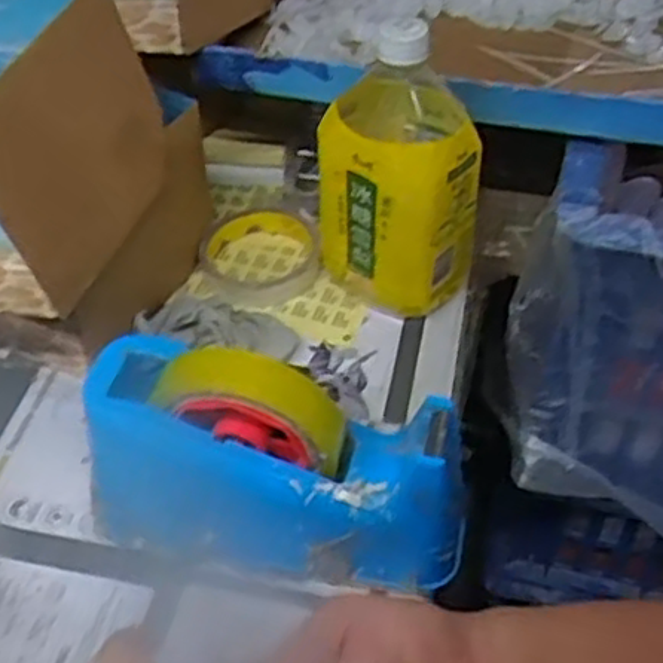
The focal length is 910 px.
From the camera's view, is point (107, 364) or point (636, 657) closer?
point (636, 657)

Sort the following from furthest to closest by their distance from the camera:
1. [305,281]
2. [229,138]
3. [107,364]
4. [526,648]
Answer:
[229,138]
[305,281]
[107,364]
[526,648]

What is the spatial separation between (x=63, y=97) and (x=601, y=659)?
39.3 centimetres

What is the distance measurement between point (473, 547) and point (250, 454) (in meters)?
0.463

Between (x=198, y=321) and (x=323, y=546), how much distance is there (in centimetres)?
19.9

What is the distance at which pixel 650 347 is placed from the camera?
62.0 cm

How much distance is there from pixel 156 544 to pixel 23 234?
0.181 meters

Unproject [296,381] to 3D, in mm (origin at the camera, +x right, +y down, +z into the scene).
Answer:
(-18, 25, 457)

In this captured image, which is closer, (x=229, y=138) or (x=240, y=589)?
(x=240, y=589)

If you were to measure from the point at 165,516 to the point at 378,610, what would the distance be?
15.0 cm

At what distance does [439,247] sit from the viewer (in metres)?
0.598

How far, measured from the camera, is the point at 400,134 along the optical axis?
62.1 centimetres

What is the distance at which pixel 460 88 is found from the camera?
591 millimetres

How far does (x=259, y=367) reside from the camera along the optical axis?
1.491 ft

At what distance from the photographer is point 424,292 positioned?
2.044ft

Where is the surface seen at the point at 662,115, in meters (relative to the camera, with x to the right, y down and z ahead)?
(0.210, -0.137, 0.580)

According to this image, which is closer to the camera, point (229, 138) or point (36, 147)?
point (36, 147)

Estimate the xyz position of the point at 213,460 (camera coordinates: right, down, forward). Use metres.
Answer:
(-0.059, 0.064, 0.457)

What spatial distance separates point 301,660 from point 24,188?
277 millimetres

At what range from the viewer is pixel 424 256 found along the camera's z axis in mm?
601

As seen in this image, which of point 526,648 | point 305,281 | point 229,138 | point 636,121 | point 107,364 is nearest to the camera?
point 526,648

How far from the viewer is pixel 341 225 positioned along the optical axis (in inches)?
24.27

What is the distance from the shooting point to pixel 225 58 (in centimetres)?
62.6
